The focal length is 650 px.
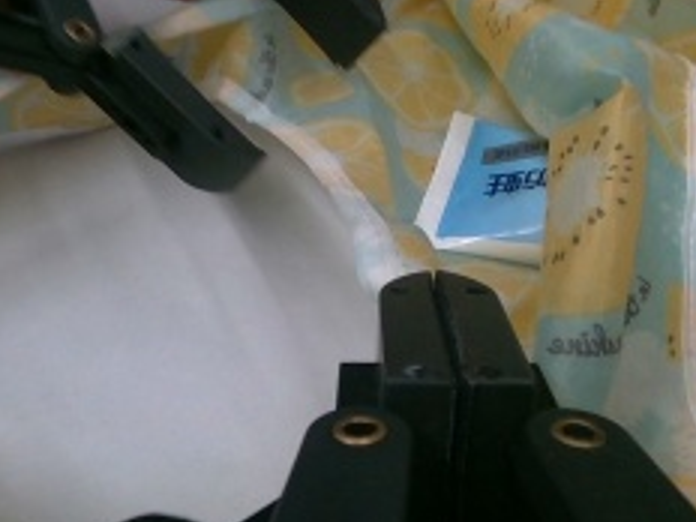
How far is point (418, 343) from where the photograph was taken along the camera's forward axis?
0.084 meters

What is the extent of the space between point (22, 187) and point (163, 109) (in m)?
0.103

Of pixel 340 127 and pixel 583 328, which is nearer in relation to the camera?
pixel 583 328

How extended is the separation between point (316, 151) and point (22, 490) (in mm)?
126

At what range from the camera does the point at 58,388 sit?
7.12 inches

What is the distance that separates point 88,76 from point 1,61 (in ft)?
0.058

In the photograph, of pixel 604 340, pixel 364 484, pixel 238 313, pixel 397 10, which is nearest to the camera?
pixel 364 484

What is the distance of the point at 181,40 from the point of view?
0.697 feet

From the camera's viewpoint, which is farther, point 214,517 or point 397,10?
point 397,10

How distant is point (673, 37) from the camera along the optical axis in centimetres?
21.0

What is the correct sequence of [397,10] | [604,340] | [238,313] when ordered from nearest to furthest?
[604,340], [238,313], [397,10]

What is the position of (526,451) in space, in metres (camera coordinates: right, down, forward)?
(0.019, 0.020, 0.068)

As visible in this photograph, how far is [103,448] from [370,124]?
0.129 m

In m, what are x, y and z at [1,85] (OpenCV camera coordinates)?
(-0.106, -0.054, 0.203)

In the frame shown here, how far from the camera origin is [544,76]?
0.653ft

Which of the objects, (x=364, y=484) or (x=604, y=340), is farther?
(x=604, y=340)

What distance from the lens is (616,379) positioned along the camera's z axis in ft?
0.504

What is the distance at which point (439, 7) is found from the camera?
241 millimetres

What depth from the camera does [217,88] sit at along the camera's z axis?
0.225m

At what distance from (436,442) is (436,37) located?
0.192 m

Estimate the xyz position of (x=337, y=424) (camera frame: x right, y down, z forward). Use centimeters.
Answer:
(-0.1, 1.8, 7.0)

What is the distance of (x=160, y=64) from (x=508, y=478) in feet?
0.399

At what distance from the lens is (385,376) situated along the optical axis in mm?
77
